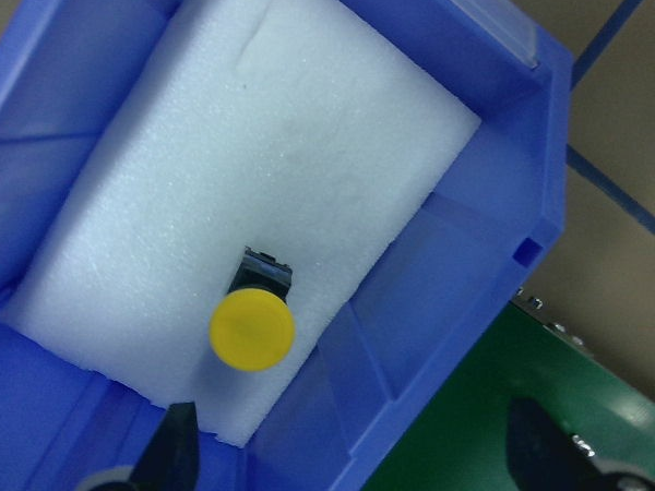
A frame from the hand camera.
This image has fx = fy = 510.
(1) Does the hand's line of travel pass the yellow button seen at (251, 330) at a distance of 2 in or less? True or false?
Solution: true
